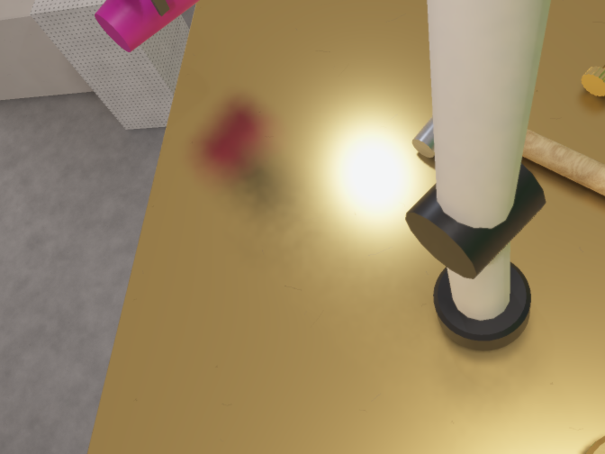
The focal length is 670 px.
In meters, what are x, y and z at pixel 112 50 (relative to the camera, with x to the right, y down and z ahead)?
(-0.449, -0.417, 1.572)

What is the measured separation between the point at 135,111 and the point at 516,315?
143.3 cm

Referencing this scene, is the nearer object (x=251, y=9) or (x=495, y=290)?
(x=495, y=290)

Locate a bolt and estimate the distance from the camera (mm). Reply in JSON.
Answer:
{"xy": [604, 77], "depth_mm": 646}

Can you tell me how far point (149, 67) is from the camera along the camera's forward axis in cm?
161.2

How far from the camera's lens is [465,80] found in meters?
0.282

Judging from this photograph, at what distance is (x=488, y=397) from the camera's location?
1.856 ft

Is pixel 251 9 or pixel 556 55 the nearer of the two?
pixel 556 55

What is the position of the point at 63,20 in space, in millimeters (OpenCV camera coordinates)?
(-540, -467, 1494)

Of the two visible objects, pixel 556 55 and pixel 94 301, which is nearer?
pixel 556 55

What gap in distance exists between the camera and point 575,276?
59.4 cm

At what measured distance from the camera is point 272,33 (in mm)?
827

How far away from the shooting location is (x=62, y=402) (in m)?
1.533

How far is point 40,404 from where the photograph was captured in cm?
154.5

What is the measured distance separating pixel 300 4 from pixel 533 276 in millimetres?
450

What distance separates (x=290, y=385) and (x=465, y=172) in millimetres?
328

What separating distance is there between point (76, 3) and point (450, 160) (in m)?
1.324

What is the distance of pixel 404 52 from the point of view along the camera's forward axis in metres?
0.758
